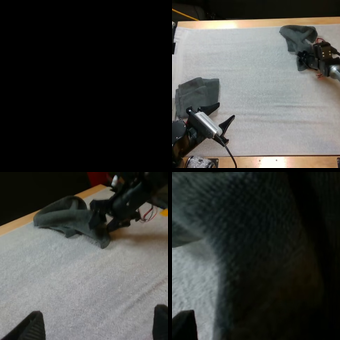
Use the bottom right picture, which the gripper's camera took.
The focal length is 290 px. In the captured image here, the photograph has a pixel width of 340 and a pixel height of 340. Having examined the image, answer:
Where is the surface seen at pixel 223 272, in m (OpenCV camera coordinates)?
(-0.012, 0.006, 0.103)

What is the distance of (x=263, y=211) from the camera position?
4.06 inches

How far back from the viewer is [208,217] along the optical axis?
102 millimetres

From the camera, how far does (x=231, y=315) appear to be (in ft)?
0.342

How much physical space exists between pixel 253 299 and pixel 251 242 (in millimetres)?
21

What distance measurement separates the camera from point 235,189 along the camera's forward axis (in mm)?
100

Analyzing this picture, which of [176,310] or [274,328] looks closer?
[274,328]

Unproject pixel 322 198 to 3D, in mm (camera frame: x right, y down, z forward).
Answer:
(26, -23, 116)

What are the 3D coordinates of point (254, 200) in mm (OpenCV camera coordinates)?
(-1, -19, 102)

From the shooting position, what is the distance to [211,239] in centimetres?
10.4

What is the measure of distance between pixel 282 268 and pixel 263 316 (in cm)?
1.9

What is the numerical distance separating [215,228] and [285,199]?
1.08 inches

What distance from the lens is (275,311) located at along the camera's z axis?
0.359 ft

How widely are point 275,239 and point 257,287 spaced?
0.019m

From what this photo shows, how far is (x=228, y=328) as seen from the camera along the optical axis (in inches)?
4.13

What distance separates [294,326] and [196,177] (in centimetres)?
6.7

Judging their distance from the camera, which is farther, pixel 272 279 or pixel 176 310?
pixel 176 310

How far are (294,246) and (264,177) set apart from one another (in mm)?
27

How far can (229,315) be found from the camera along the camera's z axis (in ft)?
0.342

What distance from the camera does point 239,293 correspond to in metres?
0.103
